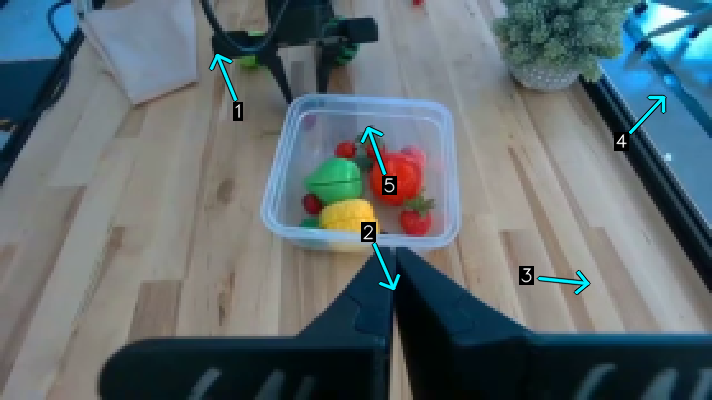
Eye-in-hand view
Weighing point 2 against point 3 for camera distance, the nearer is point 2.
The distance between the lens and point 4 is 165.4 cm.
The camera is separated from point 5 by 40.8 cm.
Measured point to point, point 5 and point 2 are 34.4 cm apart.
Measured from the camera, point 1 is 39.1 cm away.
